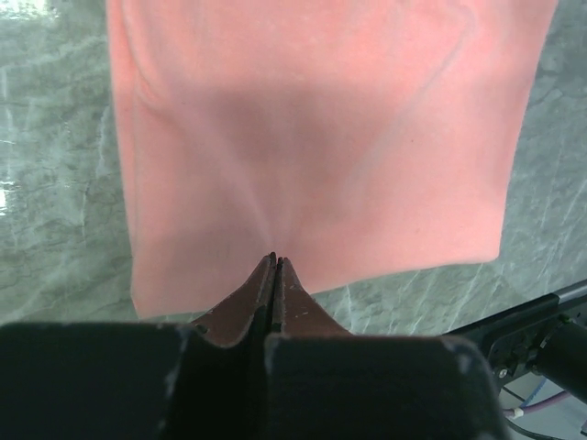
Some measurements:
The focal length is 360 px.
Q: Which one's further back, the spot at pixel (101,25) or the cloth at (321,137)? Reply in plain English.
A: The cloth at (321,137) is further.
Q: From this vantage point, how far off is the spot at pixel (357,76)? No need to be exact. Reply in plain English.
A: 172 millimeters from the camera.
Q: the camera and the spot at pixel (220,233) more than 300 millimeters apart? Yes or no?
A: No.
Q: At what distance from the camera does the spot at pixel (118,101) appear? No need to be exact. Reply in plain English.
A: The spot at pixel (118,101) sits about 134 millimeters away.
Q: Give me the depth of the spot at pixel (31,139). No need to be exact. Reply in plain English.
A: Around 127 millimeters.
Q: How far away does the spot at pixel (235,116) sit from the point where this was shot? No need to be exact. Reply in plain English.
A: Estimated at 154 millimeters.
